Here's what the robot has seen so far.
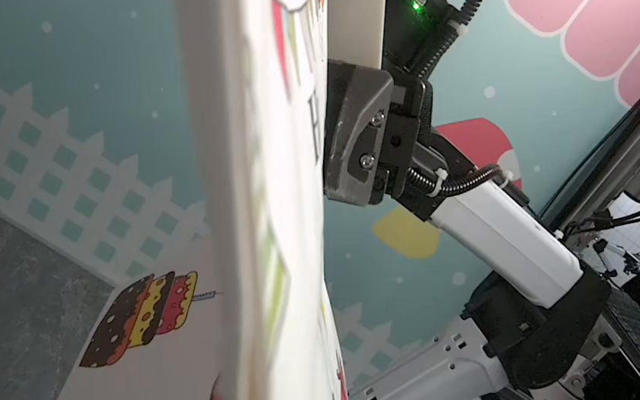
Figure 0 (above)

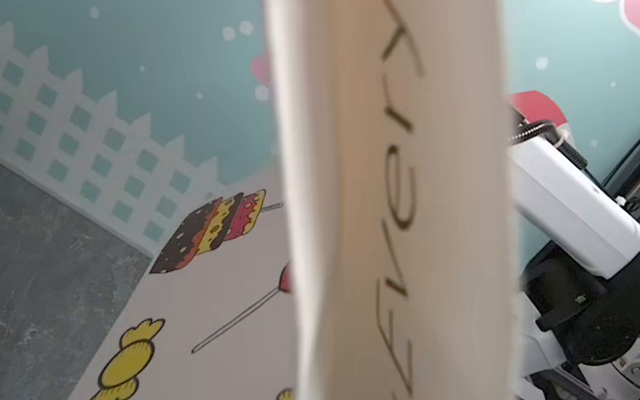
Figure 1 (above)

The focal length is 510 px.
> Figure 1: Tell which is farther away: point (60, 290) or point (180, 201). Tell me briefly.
Point (180, 201) is farther.
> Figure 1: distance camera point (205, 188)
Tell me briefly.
Depth: 808 mm.
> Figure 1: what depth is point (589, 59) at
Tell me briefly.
689 mm from the camera.
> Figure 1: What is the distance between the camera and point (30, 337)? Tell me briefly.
Roughly 550 mm from the viewpoint.
